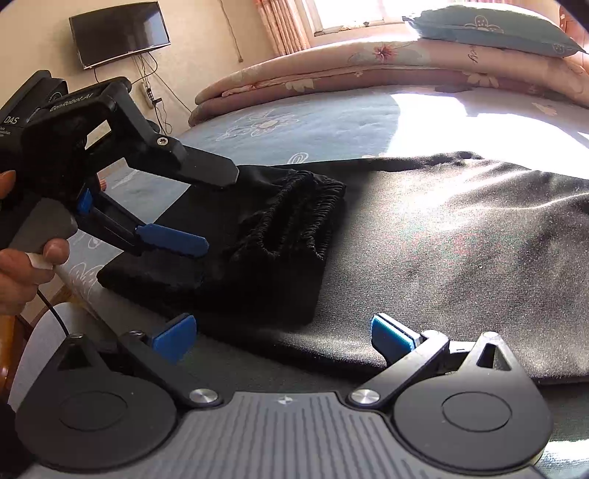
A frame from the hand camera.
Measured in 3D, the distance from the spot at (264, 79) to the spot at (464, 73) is 84 cm.
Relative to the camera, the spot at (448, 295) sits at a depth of 14 cm.
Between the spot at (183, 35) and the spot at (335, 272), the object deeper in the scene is the spot at (183, 35).
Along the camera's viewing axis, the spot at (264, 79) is 106 cm out.
